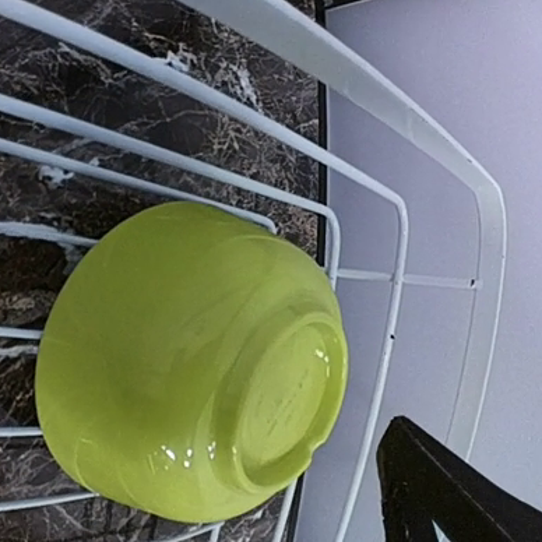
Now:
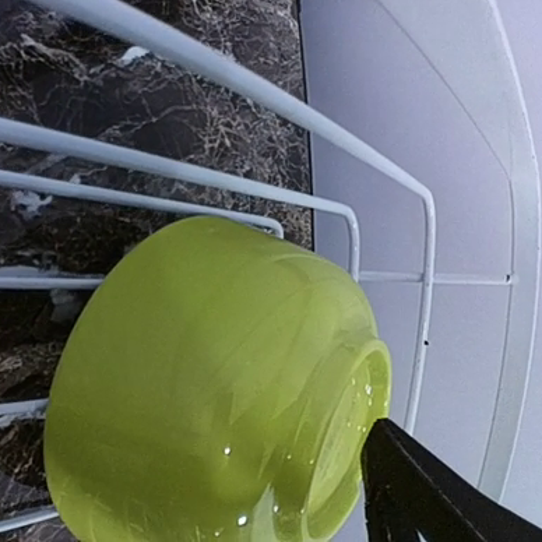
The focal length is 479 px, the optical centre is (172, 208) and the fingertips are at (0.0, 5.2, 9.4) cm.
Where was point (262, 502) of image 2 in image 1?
[198, 434]
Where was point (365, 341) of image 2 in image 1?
[309, 311]
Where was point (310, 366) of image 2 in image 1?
[254, 323]
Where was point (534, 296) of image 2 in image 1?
[496, 301]
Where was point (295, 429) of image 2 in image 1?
[231, 371]
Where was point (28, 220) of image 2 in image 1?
[52, 189]
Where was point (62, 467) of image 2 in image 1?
[48, 394]
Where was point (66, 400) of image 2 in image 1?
[55, 335]
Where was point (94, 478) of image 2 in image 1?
[72, 407]
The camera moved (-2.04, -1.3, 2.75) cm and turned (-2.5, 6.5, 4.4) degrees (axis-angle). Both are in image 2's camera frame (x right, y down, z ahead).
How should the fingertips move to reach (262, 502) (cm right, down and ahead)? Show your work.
Match in image 1: (198, 434)
Lens distortion: too large to triangulate
Depth ~ 8.2 cm
Right of the camera ~ 1.8 cm
Down from the camera ~ 5.8 cm
Offset = (right, down, depth) - fingertips = (1.8, 5.8, 8.2) - (0.0, 5.2, 9.4) = (1.8, 0.6, -1.2) cm
Would the fingertips close on that exact spot? yes
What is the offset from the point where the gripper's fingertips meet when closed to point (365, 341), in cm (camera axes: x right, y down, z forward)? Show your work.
Match in image 1: (309, 311)
Lens distortion: too large to triangulate
Depth ~ 10.7 cm
Right of the camera ~ 4.7 cm
Down from the camera ~ 3.2 cm
Offset = (right, down, depth) - fingertips = (4.7, 3.2, 10.7) - (0.0, 5.2, 9.4) = (4.7, -2.0, 1.3) cm
Would the fingertips close on that exact spot? no
